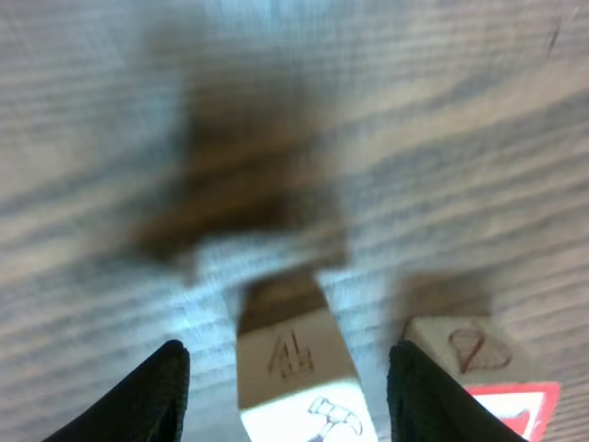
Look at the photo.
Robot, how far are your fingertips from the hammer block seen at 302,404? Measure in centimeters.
1.1 centimeters.
